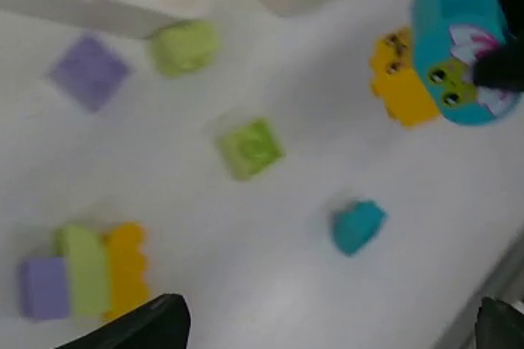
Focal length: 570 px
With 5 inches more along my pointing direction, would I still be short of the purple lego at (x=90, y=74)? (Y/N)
Y
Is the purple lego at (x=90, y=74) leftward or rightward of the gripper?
left
